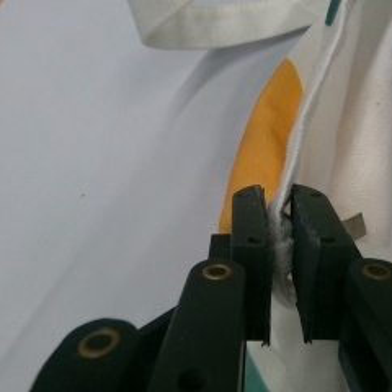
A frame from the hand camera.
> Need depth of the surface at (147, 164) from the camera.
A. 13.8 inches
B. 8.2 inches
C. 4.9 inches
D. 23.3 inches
B
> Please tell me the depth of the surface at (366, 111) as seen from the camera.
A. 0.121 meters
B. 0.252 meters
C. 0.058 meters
A
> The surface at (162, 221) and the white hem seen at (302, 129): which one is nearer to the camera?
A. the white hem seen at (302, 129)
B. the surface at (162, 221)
A
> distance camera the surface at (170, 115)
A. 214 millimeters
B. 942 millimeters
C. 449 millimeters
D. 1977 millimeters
A
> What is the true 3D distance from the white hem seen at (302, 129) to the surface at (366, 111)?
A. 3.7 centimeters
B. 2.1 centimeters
A
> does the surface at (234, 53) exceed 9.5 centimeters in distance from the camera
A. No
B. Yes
B
